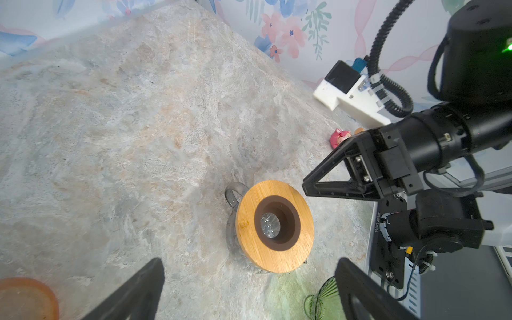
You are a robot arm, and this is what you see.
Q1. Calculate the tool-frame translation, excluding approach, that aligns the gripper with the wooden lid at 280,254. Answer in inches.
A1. Right: 1.3 in / down: 3.4 in

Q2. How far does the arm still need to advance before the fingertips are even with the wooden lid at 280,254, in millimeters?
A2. 76 mm

